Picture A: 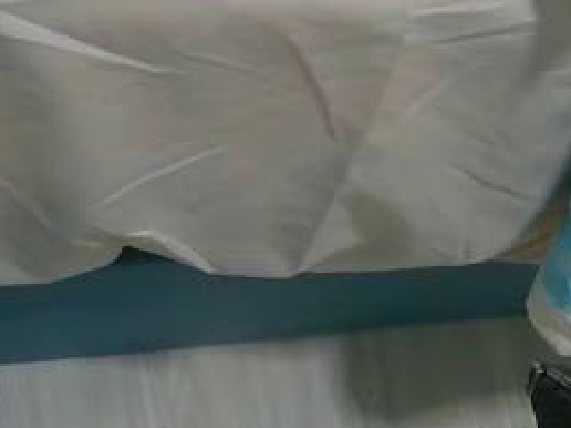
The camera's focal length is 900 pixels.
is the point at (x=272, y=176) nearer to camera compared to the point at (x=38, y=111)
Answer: nope
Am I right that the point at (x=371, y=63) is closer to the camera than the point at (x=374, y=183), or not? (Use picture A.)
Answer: yep
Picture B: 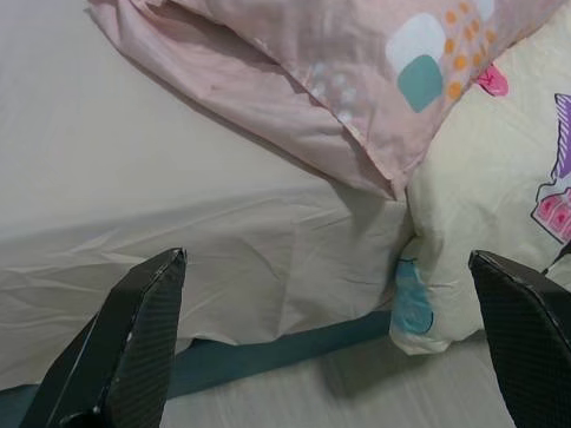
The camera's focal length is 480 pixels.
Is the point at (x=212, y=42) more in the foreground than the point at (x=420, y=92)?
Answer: nope
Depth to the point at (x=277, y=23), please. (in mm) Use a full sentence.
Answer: The range from the camera to the point at (x=277, y=23) is 449 millimeters.
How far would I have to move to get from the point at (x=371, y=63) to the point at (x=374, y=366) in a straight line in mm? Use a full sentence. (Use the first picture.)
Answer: The distance of the point at (x=371, y=63) from the point at (x=374, y=366) is about 424 millimeters.
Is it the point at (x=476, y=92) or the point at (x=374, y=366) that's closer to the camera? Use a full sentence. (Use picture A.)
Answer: Weighing the point at (x=476, y=92) against the point at (x=374, y=366) for camera distance, the nearer is the point at (x=476, y=92).
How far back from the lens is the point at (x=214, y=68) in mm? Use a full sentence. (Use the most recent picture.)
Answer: The point at (x=214, y=68) is at a depth of 487 millimeters.
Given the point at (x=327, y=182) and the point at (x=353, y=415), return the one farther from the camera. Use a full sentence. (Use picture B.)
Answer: Out of the point at (x=327, y=182) and the point at (x=353, y=415), the one further from the camera is the point at (x=353, y=415).
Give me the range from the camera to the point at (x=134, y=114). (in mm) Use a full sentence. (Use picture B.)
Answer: The estimated depth of the point at (x=134, y=114) from the camera is 461 millimeters.
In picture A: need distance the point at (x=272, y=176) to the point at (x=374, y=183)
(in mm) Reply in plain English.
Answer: Straight-line distance, the point at (x=272, y=176) to the point at (x=374, y=183): 53 millimeters.
